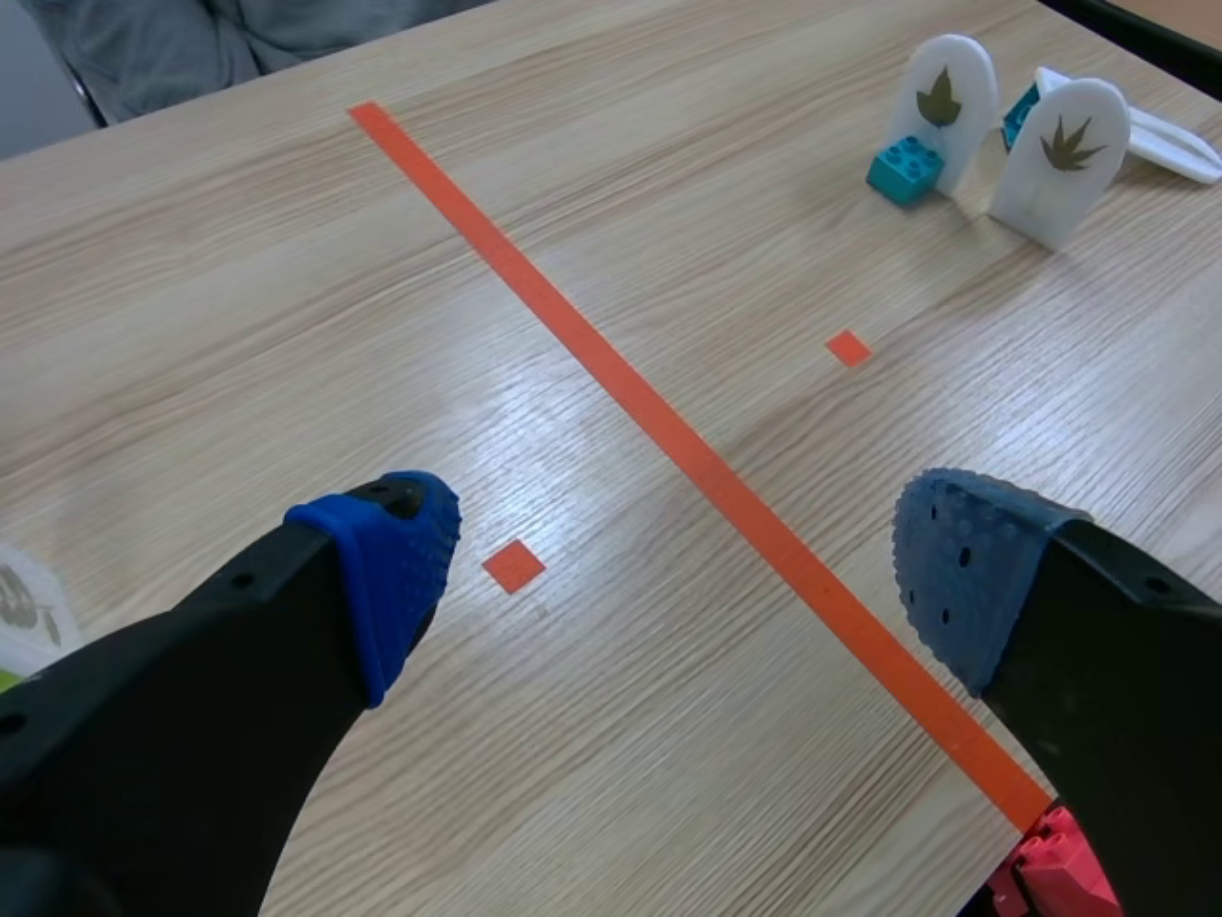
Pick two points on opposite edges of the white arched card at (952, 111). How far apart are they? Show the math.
Physical size ~ 6.0 cm
Opposite edges: (903, 80), (985, 133)
Apparent size = sqrt((985 - 903)**2 + (133 - 80)**2) = 98 px
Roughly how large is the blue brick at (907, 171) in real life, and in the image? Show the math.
Physical size ~ 3.8 cm
Opposite edges: (881, 152), (930, 188)
Apparent size = sqrt((930 - 881)**2 + (188 - 152)**2) = 61 px
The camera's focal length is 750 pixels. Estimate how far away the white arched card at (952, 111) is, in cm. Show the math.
Distance = focal length * physical size / apparent size = 750 * 6.0 / 98 = 45.9 cm
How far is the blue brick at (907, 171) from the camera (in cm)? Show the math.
Distance = focal length * physical size / apparent size = 750 * 3.8 / 61 = 46.7 cm
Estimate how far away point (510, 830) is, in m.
0.273
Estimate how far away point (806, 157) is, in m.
0.480
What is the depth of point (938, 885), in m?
0.272
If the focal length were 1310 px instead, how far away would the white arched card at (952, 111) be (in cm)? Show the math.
Distance = focal length * physical size / apparent size = 1310 * 6.0 / 98 = 80.2 cm
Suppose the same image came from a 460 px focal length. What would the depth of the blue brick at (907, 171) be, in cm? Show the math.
Distance = focal length * physical size / apparent size = 460 * 3.8 / 61 = 28.7 cm
